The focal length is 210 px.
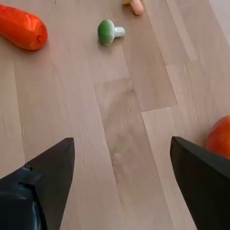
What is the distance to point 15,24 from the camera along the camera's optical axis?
0.239 meters

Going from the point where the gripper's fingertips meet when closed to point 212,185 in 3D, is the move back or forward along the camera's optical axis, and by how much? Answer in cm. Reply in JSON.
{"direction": "back", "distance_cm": 3.6}

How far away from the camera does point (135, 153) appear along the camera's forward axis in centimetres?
23.6

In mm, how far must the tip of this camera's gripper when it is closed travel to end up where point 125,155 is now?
128

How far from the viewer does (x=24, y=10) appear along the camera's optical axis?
0.281 m

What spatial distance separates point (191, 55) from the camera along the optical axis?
0.282 m

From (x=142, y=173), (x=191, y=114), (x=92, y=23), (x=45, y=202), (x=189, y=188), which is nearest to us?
(x=45, y=202)

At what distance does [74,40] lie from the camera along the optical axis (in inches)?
10.75

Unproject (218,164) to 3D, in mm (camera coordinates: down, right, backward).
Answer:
(17, 36, -75)

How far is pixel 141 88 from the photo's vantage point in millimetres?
261

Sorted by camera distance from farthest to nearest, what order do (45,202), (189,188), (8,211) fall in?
(189,188)
(45,202)
(8,211)

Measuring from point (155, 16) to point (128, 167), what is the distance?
0.698 feet

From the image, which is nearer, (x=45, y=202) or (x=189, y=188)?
(x=45, y=202)

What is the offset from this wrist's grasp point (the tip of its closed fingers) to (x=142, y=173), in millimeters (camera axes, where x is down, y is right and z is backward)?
(46, 27, -120)

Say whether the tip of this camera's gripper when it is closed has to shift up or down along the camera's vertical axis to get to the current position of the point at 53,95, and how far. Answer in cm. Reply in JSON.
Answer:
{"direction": "up", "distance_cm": 4.3}

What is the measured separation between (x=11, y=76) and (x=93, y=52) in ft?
0.357

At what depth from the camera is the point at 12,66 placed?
0.837ft

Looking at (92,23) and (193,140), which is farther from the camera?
(92,23)

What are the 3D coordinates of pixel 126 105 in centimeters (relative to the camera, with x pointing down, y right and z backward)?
(-1.1, 1.3, -25.2)

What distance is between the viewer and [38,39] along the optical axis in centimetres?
24.6

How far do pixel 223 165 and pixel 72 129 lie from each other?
186 mm

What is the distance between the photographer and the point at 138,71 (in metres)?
0.267

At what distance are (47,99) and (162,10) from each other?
0.680ft

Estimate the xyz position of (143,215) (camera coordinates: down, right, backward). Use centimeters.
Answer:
(10.4, 2.9, -21.6)

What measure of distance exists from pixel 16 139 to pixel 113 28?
7.02 inches

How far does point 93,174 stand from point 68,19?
0.686 ft

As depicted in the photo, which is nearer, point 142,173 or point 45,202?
point 45,202
